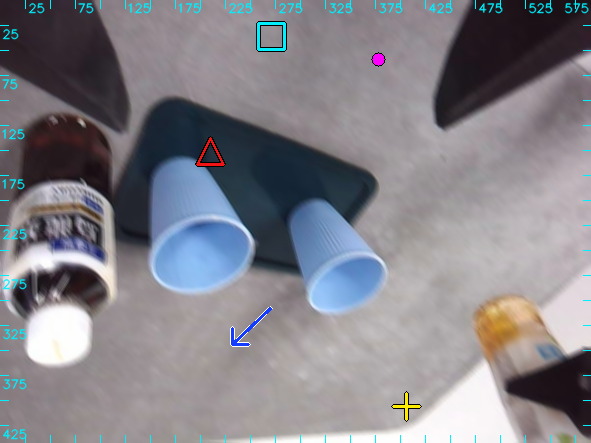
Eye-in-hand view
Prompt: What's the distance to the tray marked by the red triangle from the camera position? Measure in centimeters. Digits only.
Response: 41.6

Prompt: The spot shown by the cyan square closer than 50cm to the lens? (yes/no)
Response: yes

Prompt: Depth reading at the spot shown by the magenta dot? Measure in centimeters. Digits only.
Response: 41.9

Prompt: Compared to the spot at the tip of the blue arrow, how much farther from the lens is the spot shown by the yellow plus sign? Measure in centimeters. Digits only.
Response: 32.2

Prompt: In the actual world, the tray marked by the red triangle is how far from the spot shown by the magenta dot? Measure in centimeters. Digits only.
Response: 17.8

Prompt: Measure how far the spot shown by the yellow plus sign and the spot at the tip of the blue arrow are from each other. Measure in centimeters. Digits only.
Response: 50.0

